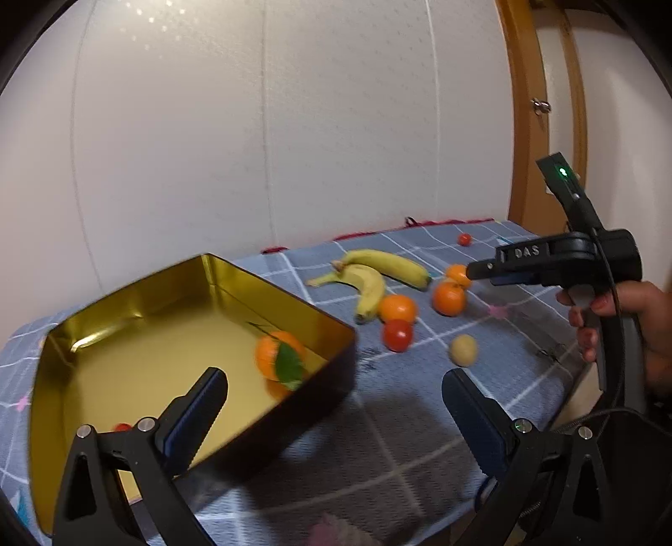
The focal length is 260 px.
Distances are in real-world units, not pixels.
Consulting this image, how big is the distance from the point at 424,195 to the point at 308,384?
0.551m

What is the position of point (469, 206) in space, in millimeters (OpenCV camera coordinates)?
(381, -244, 619)

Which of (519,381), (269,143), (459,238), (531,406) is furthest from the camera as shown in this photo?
(459,238)

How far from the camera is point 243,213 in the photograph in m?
0.434

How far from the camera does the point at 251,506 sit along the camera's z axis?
0.108m

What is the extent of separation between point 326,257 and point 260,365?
0.267 meters

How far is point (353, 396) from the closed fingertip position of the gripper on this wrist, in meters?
0.074

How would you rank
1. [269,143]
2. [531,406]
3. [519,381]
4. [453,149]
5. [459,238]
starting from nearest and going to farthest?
[531,406], [519,381], [269,143], [459,238], [453,149]

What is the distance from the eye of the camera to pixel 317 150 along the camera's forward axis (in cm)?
42.6

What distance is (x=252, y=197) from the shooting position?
427mm

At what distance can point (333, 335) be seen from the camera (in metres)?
0.196

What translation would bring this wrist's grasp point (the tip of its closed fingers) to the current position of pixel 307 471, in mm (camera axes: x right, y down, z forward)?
(-16, 77, 2)

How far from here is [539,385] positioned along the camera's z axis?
0.552ft

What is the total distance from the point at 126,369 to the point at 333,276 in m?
0.283

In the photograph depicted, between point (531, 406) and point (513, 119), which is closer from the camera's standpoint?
point (531, 406)

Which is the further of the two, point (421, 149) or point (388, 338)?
point (421, 149)

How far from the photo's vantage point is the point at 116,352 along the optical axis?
0.719ft

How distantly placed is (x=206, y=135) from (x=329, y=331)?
39.6 centimetres

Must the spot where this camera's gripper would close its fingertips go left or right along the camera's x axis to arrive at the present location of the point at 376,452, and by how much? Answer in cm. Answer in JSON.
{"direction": "right", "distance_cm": 2.9}

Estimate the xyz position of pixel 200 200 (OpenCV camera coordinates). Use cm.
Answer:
(-23.6, -16.4, 39.1)

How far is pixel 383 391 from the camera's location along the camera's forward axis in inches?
7.48

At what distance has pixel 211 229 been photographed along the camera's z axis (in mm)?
423

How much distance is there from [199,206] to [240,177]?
0.090 metres

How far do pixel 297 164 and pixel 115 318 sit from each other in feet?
1.292

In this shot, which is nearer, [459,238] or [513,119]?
[459,238]

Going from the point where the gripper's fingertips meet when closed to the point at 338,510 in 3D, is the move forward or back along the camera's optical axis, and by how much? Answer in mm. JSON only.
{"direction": "back", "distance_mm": 21}

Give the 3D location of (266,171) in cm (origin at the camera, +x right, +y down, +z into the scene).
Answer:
(-12.0, -21.8, 41.3)
